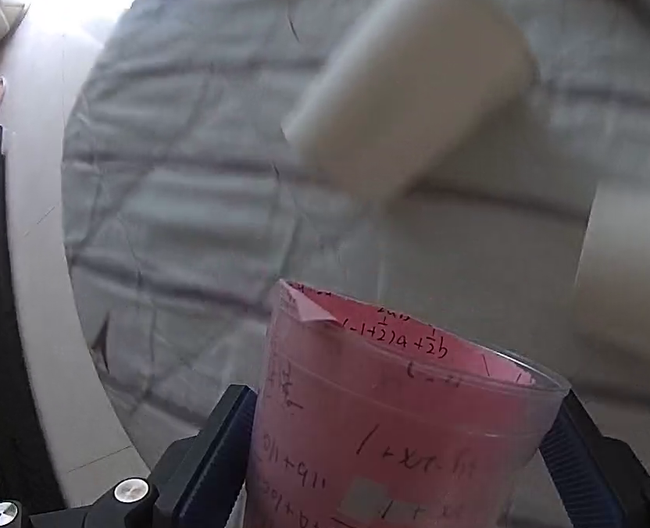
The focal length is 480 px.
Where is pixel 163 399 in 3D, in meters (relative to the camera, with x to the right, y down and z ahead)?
(-0.085, 0.069, 0.233)

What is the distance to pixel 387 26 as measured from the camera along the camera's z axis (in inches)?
6.15

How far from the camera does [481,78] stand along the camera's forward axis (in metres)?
0.154

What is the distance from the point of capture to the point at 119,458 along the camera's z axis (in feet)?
3.693

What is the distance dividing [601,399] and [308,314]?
5.55 inches

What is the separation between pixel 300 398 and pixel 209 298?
0.524 ft

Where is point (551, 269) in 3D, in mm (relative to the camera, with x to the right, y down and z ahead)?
(89, 2, 176)

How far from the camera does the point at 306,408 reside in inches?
3.10

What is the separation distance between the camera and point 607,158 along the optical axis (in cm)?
17.3

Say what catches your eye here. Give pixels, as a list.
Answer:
- pink-lined clear cup [386,479]

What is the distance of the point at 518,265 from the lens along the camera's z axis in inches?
7.13

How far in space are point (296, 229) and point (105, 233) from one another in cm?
12.9

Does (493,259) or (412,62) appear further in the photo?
(493,259)

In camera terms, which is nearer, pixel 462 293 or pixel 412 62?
pixel 412 62

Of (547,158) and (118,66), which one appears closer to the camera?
(547,158)

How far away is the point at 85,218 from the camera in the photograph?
279 mm

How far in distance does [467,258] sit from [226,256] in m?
0.114

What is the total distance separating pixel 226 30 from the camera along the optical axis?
0.854 ft
